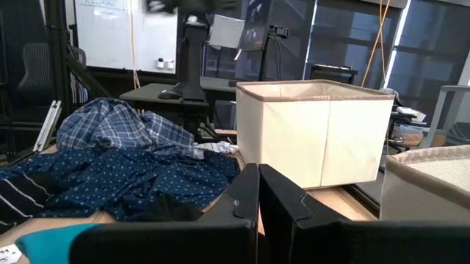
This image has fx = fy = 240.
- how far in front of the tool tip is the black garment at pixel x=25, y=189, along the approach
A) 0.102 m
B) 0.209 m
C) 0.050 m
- B
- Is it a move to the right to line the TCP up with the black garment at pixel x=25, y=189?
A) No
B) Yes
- A
